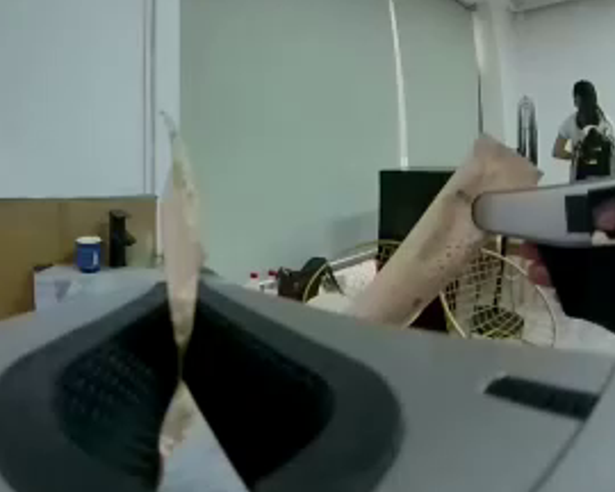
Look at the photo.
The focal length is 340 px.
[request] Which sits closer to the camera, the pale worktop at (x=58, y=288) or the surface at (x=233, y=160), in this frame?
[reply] Closer: the pale worktop at (x=58, y=288)
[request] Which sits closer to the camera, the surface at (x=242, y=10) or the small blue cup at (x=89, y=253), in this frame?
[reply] Closer: the small blue cup at (x=89, y=253)
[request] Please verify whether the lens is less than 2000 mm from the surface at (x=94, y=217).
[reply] yes
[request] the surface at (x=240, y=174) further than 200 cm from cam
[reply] no
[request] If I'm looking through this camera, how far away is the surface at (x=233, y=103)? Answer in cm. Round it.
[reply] The surface at (x=233, y=103) sits about 139 cm away.
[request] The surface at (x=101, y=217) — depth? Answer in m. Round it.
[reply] That's 0.95 m.
